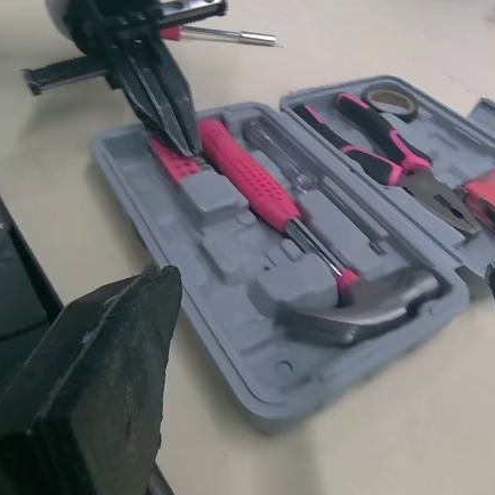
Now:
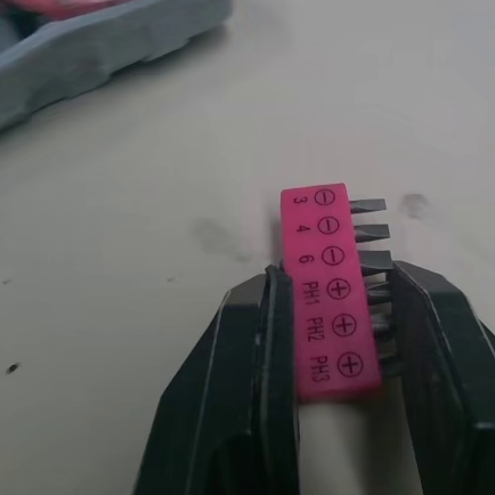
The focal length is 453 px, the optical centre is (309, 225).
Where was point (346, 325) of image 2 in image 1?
out of view
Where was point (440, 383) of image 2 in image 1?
on the gripper
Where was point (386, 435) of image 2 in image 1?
out of view
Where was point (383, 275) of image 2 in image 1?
on the gripper
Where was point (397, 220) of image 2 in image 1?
out of view
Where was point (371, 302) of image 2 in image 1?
out of view
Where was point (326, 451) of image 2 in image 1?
out of view
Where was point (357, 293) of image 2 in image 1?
out of view
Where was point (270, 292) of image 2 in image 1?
on the gripper
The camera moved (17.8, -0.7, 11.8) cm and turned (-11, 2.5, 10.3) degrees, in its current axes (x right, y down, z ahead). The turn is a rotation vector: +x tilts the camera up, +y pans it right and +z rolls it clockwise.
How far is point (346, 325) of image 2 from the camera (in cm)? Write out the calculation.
In image 1: out of view, so can't triangulate
Depth by eye ≈ 8.9 cm
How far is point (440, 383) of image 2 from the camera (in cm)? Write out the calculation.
In image 1: it moves with the camera, so can't triangulate
Depth by eye ≈ 6.3 cm
